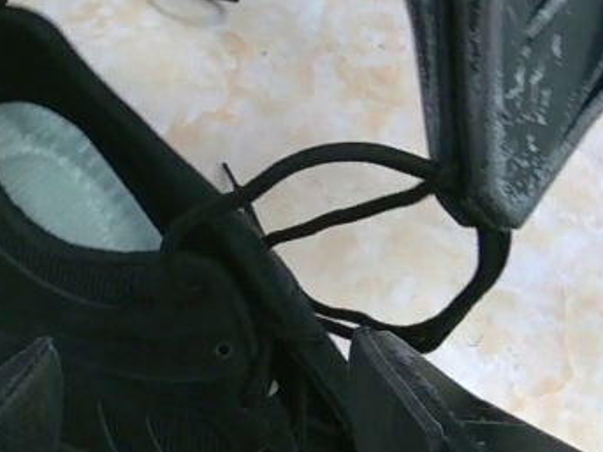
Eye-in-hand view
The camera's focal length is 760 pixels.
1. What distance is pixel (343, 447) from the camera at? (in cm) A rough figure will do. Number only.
21
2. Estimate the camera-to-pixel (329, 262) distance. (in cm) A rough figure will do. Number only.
34
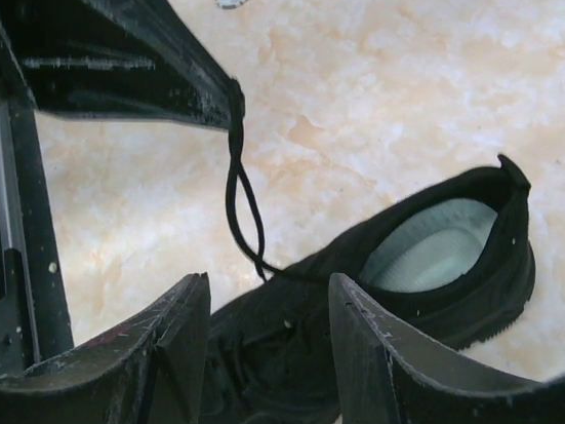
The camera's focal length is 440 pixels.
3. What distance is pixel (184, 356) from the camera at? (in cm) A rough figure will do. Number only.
11
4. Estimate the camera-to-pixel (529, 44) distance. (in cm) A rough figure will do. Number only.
40
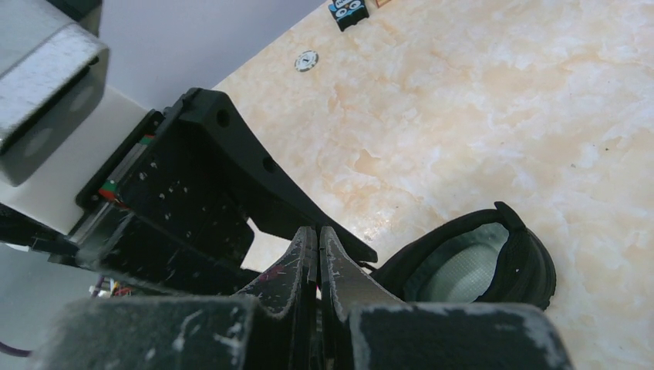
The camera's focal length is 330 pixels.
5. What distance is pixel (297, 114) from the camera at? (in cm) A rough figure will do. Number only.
48
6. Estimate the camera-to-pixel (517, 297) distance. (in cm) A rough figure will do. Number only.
21
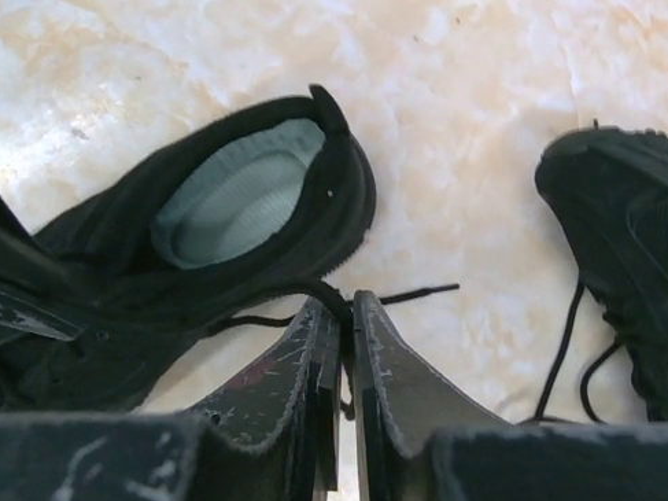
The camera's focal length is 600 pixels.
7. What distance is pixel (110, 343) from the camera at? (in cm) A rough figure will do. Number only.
23
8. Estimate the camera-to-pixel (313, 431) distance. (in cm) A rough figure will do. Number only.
10
